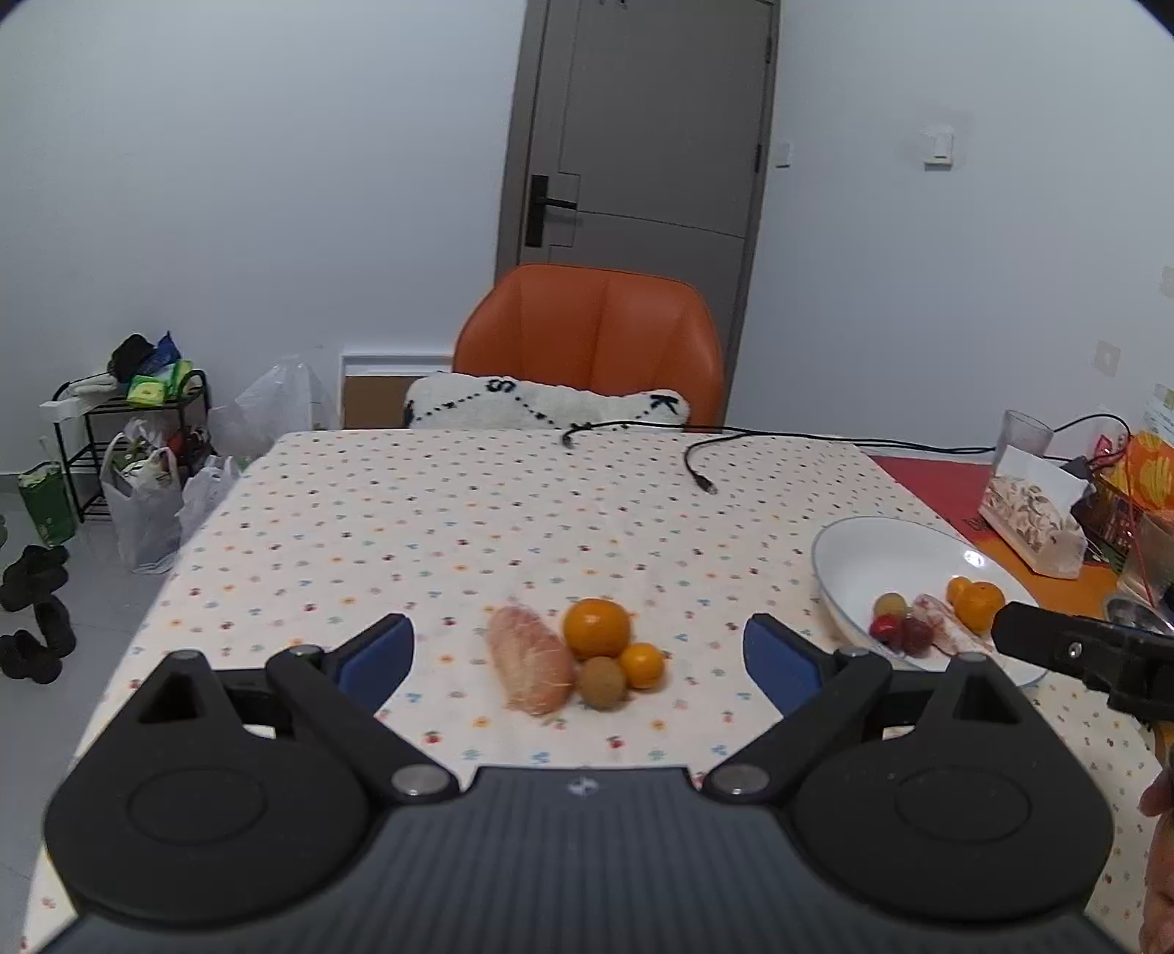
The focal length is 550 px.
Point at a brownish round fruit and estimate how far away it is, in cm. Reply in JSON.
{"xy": [600, 683], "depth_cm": 25.7}
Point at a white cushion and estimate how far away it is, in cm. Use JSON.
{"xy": [547, 401], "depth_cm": 88.2}
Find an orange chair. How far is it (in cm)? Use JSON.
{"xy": [595, 338], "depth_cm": 97.4}
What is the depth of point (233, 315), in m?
1.455
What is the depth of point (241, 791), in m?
0.048
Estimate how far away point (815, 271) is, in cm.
140.8
